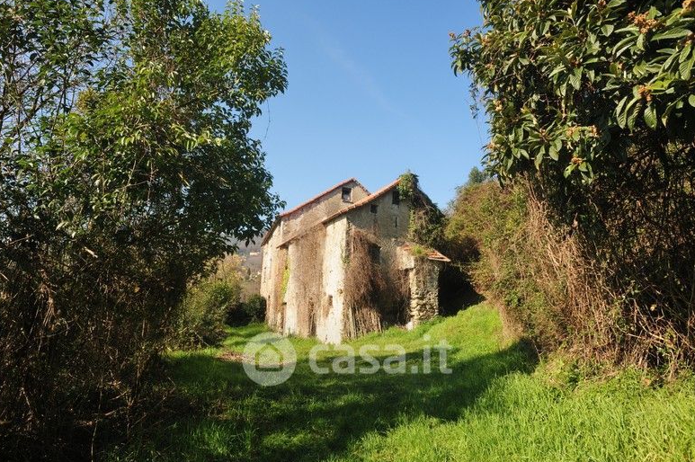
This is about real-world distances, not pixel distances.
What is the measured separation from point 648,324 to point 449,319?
11.2m

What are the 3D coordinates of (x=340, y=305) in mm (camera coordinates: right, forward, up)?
(-306, 17201, -3122)

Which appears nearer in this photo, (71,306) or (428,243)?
(71,306)

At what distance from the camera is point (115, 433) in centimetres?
474

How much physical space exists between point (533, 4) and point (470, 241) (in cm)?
1559

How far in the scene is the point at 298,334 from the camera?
65.5 feet

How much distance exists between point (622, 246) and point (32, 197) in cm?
605

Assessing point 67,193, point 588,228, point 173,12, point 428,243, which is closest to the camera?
point 67,193

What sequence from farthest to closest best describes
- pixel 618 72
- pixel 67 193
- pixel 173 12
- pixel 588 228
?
pixel 173 12 → pixel 588 228 → pixel 67 193 → pixel 618 72

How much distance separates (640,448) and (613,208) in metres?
2.54

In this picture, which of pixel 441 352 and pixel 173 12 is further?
pixel 441 352

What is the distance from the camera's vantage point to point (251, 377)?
27.5 ft

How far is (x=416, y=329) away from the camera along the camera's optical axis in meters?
15.8

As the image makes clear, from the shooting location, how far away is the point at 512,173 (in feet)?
14.4

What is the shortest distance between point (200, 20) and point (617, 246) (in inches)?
259

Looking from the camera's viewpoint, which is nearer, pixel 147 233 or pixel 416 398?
pixel 147 233

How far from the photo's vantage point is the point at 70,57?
13.6 feet

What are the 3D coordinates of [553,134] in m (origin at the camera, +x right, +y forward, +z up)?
(1.89, 3.75, 0.89)

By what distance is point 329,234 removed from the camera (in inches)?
764

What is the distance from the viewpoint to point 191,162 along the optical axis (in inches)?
205

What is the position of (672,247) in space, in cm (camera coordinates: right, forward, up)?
(351, 443, -18)

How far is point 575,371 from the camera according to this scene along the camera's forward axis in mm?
5113

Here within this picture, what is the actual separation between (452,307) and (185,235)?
50.1 ft
